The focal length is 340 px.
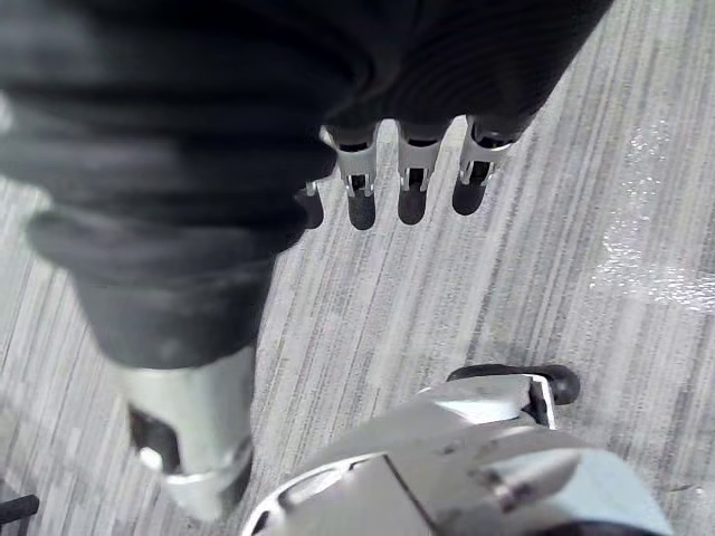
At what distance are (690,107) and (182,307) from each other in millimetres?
764

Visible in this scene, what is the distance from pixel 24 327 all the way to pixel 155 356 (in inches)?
59.66

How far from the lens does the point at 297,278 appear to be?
2.333 ft

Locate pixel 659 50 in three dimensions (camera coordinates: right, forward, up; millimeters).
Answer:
(505, 528, 371)

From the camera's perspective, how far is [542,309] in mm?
541

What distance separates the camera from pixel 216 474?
0.076m

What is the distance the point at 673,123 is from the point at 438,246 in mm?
397

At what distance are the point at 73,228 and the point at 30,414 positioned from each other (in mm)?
1456

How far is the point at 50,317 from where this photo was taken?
109.0cm

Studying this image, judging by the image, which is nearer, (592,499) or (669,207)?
(592,499)

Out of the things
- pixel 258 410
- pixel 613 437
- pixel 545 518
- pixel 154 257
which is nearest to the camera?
pixel 154 257

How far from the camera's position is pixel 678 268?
48.9 cm

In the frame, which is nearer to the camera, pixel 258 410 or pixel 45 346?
pixel 258 410

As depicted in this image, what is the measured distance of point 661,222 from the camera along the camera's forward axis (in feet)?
1.651

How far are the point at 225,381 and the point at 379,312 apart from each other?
1.878 feet

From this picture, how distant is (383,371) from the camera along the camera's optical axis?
0.619 meters

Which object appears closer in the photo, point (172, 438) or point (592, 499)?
point (172, 438)

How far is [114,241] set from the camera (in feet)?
0.173

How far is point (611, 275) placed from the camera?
1.697ft

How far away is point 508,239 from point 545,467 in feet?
1.688

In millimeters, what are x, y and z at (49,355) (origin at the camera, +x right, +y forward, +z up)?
(-934, 1065, -235)

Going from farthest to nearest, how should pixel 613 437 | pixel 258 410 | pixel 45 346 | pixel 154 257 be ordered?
pixel 45 346, pixel 258 410, pixel 613 437, pixel 154 257

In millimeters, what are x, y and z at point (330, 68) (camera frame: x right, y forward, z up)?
(-3, 55, 35)
